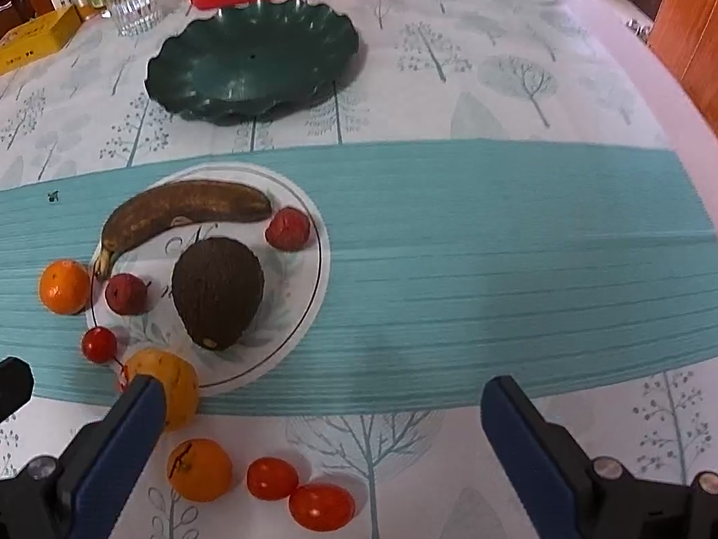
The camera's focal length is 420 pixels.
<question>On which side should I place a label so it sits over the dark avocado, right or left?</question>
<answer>Left</answer>
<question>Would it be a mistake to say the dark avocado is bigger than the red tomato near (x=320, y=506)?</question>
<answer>No</answer>
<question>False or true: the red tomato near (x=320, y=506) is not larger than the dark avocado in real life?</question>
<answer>True</answer>
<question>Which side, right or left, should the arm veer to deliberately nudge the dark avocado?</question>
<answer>Left</answer>
